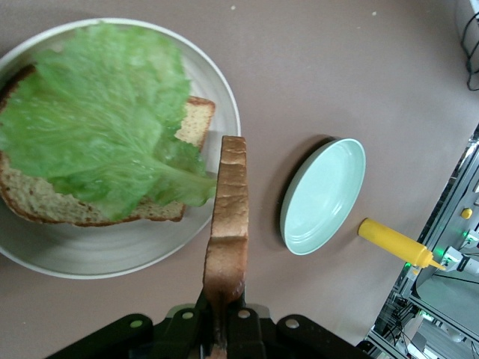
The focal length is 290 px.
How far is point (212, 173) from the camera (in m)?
0.291
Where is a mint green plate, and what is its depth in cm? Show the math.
Position in the image: (325, 186)
Endpoints: (292, 252), (349, 138)
Apparent span = √((349 - 292)² + (252 - 138)²) = 127 px
True span ≈ 19.4 cm
Depth = focal length × true span / apparent span = 290 × 19.4 / 127 = 44.3 cm
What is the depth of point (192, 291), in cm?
36.7
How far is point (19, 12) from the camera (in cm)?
16.5
